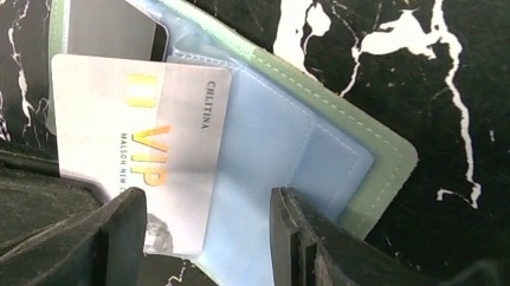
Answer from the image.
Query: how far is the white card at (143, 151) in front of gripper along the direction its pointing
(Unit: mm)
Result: 17 mm
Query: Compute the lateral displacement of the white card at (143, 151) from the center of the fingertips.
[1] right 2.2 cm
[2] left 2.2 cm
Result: 2
